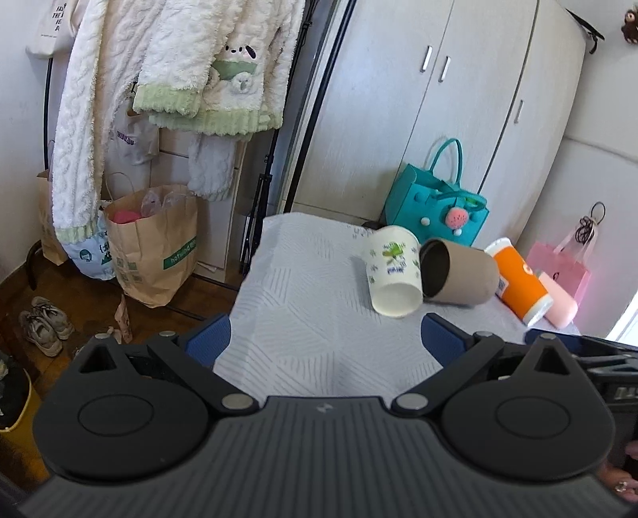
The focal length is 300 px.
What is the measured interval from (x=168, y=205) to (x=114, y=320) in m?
0.473

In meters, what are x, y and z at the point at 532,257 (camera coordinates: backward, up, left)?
(-0.951, -0.046, -0.818)

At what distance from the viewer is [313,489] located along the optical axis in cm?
3.6

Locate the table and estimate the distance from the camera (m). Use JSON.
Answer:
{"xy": [303, 319], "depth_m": 0.262}

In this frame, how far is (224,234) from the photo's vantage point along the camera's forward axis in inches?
44.64

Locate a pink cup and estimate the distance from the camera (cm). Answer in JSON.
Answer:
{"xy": [560, 301], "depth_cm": 38.2}

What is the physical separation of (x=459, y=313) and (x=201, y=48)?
0.545m

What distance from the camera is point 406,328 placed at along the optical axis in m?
0.294

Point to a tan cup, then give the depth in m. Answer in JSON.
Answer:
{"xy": [459, 273], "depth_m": 0.311}

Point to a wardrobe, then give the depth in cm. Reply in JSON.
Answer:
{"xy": [439, 120], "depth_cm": 87.9}

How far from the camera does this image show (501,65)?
2.540ft

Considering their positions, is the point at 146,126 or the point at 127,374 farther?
the point at 146,126

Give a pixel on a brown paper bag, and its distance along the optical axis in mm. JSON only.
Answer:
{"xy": [154, 243], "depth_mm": 769}

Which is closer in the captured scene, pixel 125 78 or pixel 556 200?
pixel 125 78

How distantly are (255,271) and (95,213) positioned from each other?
0.580 meters

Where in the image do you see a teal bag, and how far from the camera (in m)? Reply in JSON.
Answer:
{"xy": [437, 207], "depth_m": 0.811}

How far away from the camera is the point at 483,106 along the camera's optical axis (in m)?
0.854

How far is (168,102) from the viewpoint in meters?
0.392

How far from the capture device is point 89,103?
1.397 ft

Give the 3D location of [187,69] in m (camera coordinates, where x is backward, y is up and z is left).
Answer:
(-0.377, 0.278, 0.214)

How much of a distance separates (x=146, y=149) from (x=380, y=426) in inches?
45.89

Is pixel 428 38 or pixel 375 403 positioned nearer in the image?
pixel 375 403

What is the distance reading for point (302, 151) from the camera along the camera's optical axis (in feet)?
2.261
